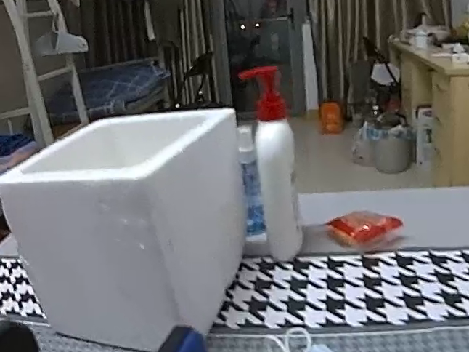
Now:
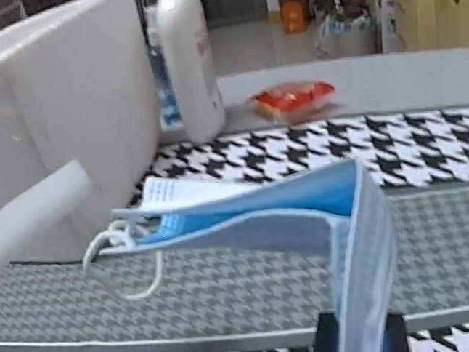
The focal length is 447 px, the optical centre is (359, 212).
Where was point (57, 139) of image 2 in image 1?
[177, 251]
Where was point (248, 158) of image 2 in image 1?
[328, 280]
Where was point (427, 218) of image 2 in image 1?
out of view
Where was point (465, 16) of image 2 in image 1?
out of view
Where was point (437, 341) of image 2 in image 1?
out of view
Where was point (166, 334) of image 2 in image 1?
out of view
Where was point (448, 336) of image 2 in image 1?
out of view
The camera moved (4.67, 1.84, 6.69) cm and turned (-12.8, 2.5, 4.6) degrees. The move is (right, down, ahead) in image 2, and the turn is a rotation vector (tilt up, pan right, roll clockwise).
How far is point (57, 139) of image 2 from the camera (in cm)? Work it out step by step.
In image 1: (177, 251)
Lens distortion: too large to triangulate
Estimated depth ≈ 23.5 cm
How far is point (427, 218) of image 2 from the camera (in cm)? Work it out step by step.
In image 1: out of view, so can't triangulate
Estimated depth ≈ 29.1 cm
